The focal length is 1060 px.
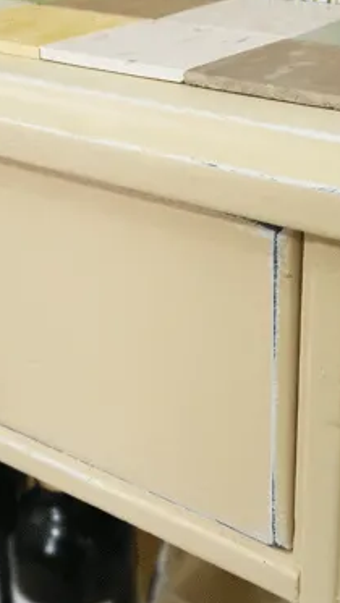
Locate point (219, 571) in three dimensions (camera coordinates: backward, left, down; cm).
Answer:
(-58, -3, 15)

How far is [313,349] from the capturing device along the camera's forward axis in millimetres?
304

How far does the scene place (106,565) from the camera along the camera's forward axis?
1.85 feet

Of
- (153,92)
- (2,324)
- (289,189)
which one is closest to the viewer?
(289,189)

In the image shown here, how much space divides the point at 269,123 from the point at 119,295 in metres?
0.08

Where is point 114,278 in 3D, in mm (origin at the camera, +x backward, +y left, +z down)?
(-345, 18, -7)

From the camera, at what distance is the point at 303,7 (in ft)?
1.41

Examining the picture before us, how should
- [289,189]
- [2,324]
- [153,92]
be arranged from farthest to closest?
1. [2,324]
2. [153,92]
3. [289,189]

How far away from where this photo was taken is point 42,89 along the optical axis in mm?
339

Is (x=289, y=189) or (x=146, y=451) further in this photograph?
(x=146, y=451)

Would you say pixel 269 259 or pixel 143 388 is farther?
pixel 143 388

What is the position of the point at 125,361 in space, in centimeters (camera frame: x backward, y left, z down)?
(-36, 1, 2)

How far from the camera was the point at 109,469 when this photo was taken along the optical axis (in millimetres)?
385

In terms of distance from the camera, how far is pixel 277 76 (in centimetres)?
33

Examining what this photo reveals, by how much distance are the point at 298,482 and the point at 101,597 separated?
0.27 metres

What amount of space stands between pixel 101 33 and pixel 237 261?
0.42ft

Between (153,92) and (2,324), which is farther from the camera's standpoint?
(2,324)

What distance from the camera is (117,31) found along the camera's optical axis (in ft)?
1.29

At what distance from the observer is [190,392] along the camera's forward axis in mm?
343

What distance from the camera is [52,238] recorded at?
36 cm

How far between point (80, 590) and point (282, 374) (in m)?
0.29

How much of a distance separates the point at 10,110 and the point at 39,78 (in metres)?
0.02

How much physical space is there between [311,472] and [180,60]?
0.14 m
